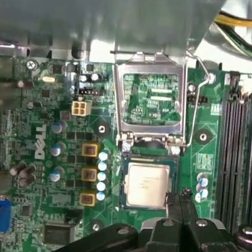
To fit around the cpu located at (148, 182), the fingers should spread 3.3 centimeters.
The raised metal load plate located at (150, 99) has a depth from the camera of 19.9 centimeters.
